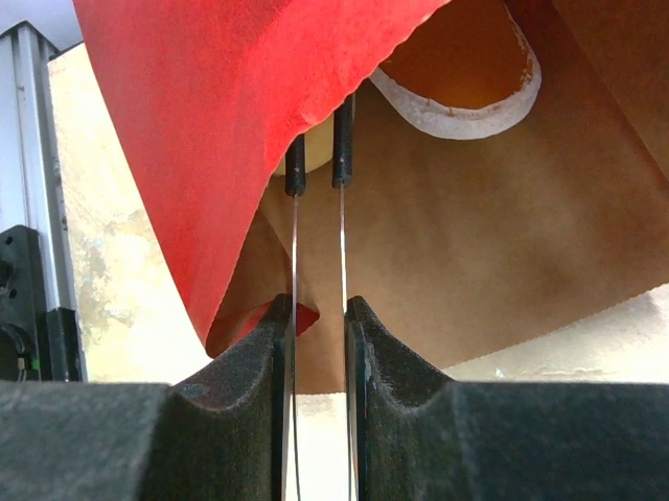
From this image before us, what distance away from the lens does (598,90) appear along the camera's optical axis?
221mm

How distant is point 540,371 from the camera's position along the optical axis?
0.202 metres

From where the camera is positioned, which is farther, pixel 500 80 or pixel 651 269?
pixel 500 80

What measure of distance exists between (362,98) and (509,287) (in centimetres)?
13.4

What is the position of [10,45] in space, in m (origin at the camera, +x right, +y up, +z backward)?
(-0.277, 0.176, -0.378)

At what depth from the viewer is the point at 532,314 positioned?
209 mm

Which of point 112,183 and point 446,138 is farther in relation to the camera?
point 112,183

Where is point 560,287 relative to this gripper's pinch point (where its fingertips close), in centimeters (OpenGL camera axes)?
(10.8, 0.1, -5.9)

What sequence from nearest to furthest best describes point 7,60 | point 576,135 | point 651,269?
point 651,269 < point 576,135 < point 7,60

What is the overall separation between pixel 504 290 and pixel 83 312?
0.248 m

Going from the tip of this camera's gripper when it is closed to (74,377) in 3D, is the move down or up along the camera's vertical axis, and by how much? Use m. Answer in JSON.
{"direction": "down", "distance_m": 0.058}

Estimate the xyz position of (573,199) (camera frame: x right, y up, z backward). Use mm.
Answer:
(113, 24, -216)

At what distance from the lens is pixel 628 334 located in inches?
7.73

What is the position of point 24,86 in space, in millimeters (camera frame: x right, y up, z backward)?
(-252, 134, -360)

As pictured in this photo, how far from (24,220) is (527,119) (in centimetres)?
33.1

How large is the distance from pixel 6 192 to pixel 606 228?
387 millimetres

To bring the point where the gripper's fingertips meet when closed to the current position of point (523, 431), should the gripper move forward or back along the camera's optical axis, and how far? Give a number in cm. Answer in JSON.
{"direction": "back", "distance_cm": 11.7}

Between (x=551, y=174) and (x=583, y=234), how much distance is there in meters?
0.033

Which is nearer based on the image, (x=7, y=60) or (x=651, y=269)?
(x=651, y=269)

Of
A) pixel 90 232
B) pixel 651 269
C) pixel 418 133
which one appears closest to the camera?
pixel 651 269

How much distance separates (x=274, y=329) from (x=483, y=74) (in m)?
0.192

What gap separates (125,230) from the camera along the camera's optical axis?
28.9cm

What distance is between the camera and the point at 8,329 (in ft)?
0.873

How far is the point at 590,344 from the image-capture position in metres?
0.199

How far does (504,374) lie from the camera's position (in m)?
0.205

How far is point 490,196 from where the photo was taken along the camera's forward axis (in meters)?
0.227

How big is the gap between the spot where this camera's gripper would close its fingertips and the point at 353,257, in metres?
0.091
